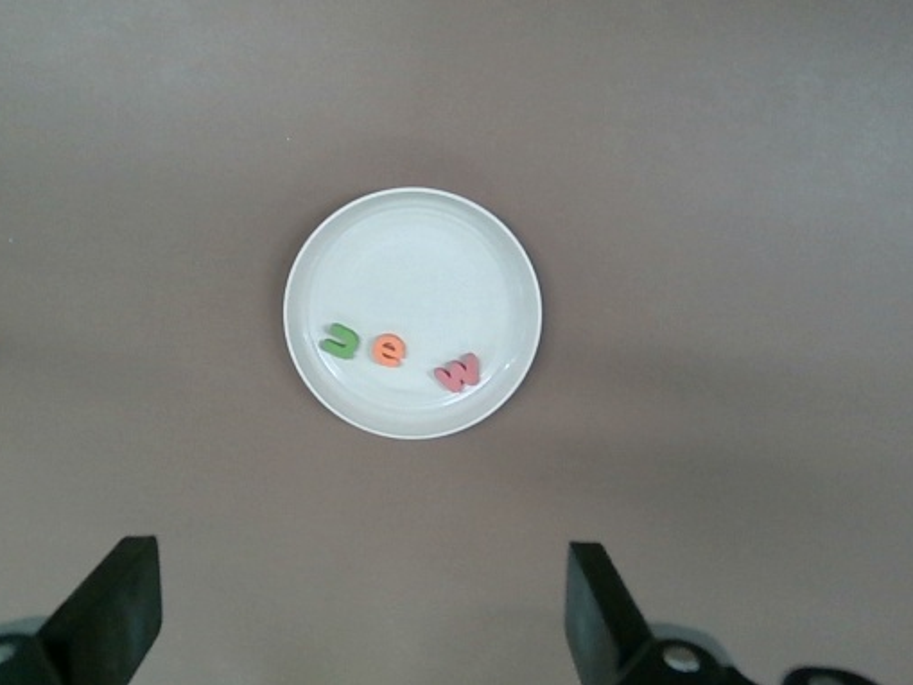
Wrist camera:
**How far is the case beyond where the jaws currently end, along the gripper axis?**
I'd need a view that shows the case, and this one doesn't.

**Per the end effector's camera, does it need to go up or down to point at the beige plate located at (411, 230)?**
Needs to go up.

